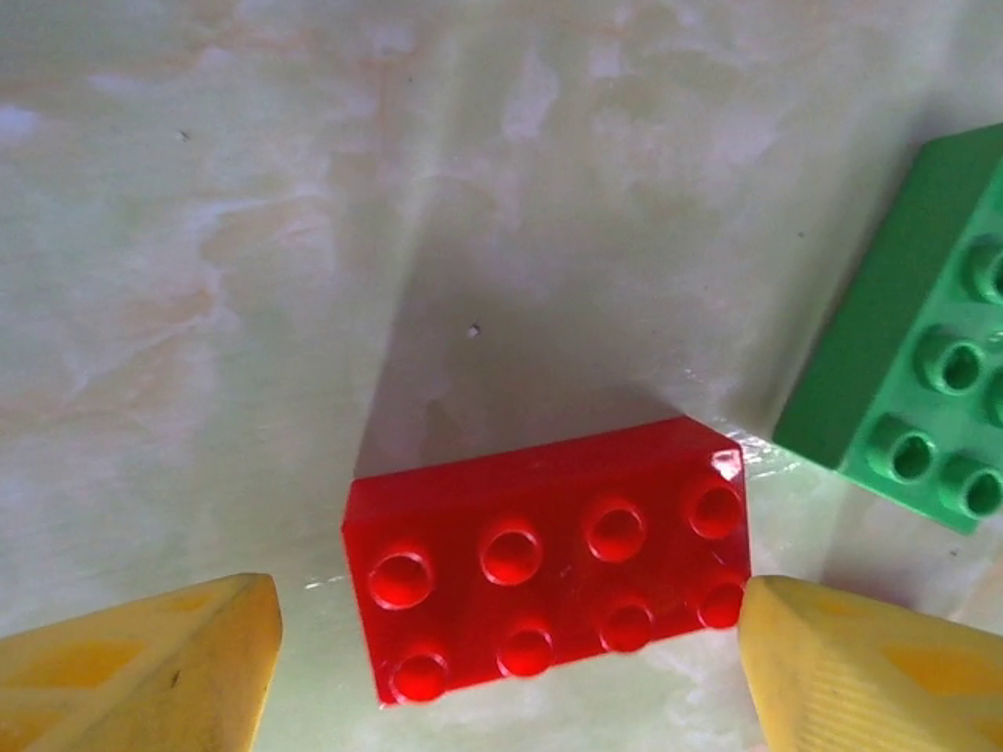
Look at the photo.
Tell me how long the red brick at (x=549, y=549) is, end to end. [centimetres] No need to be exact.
It's 6 cm long.

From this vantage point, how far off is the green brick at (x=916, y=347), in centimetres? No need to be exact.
It's about 10 cm away.

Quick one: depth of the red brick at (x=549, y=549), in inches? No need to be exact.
Somewhere near 4 in.

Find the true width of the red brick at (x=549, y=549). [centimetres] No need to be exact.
The red brick at (x=549, y=549): about 3 cm.

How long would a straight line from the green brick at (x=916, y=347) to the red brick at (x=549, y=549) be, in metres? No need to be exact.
About 0.07 m apart.

